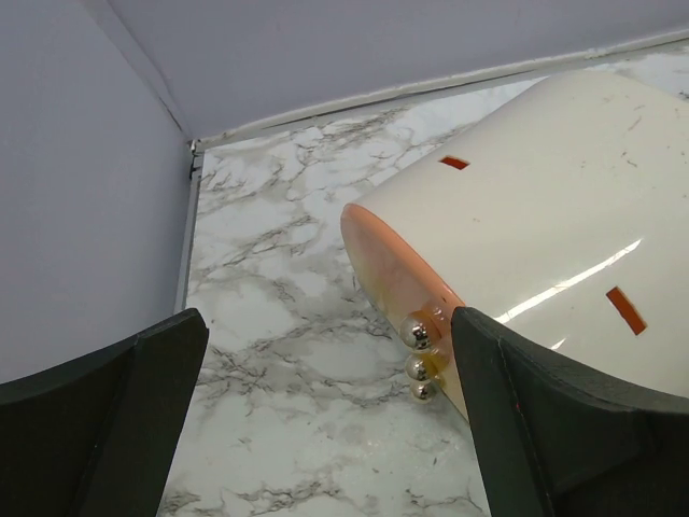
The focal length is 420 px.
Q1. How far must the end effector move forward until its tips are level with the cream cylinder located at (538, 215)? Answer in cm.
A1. Approx. 6.4 centimeters.

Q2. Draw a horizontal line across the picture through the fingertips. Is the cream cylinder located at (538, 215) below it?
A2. No.

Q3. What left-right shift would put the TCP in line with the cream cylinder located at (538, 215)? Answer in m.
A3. Maybe 0.099 meters to the right.

